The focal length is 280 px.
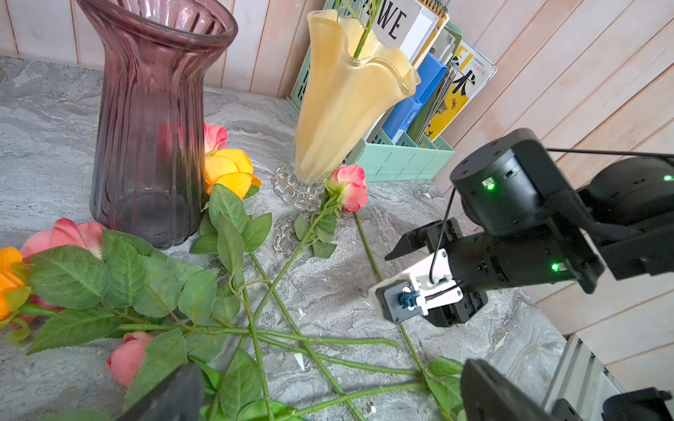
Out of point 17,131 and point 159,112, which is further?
point 17,131

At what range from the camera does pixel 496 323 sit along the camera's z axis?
477mm

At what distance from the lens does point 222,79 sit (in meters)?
0.56

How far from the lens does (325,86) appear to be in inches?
11.98

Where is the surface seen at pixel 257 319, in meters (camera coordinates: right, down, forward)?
(-0.086, 0.110, 0.293)

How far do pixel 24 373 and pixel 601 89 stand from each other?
0.85 meters

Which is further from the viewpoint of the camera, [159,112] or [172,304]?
[172,304]

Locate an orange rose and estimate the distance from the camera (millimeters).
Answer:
(230, 170), 305 millimeters

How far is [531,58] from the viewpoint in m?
0.59

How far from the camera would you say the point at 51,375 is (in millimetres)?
197

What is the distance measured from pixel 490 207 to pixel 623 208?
0.285 feet

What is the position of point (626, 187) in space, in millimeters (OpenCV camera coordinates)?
(214, -16, 208)

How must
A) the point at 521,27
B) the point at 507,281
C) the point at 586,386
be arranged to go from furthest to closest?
the point at 521,27
the point at 586,386
the point at 507,281

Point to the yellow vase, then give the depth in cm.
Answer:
[345, 99], 29.9 cm

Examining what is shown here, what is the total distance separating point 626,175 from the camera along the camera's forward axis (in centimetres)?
21.4

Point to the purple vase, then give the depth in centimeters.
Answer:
(154,103), 19.5 centimeters

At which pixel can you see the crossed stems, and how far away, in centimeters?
(307, 340), 29.0 centimeters

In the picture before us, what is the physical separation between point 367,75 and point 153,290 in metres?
0.27

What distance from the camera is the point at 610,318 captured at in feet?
1.79

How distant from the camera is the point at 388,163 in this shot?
55.5cm

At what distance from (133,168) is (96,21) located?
100 millimetres
